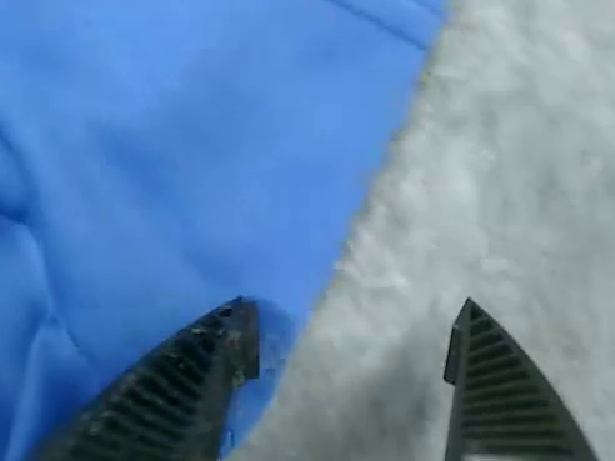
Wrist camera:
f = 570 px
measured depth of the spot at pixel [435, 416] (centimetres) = 13.9
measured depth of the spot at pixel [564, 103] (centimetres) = 12.2
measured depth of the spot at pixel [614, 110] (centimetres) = 12.3
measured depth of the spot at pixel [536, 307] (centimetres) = 13.2
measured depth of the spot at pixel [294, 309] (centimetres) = 13.2
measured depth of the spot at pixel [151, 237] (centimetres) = 13.0
